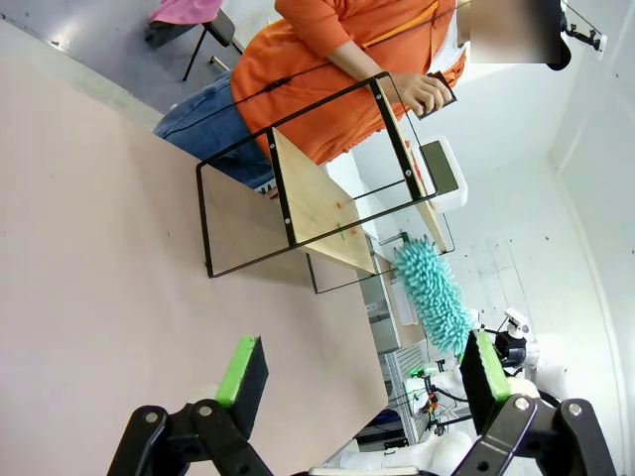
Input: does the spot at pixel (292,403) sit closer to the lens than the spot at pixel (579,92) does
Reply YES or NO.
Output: YES.
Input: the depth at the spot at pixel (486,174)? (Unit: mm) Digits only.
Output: 4046
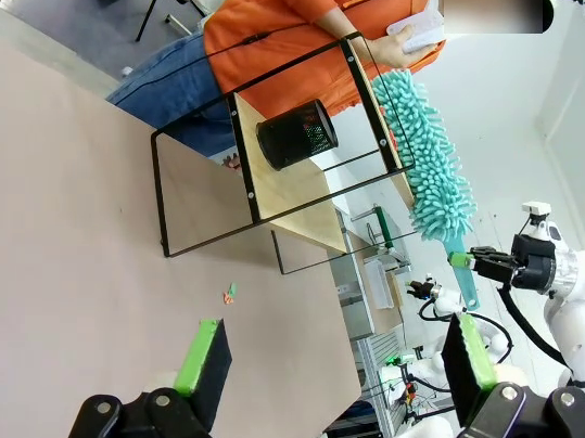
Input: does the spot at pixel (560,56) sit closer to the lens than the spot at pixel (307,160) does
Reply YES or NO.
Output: NO.
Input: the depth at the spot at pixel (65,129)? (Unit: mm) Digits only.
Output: 464
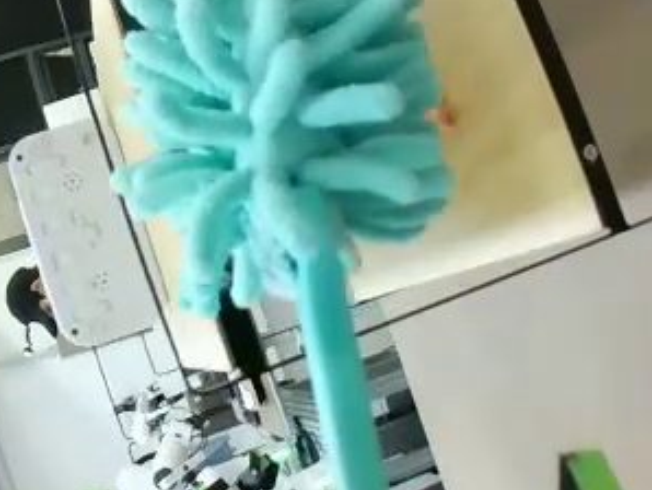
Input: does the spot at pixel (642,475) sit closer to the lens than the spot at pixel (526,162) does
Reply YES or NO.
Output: NO.
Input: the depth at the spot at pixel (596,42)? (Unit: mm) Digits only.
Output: 621
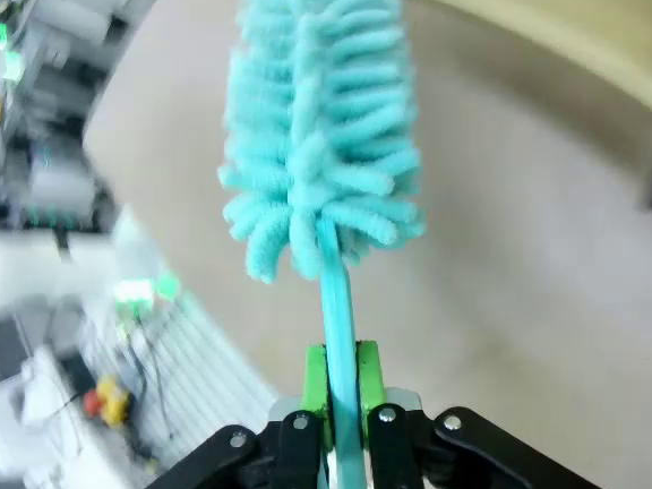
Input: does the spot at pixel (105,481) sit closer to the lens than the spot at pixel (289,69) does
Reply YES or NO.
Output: NO.
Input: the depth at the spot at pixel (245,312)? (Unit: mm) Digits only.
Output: 431
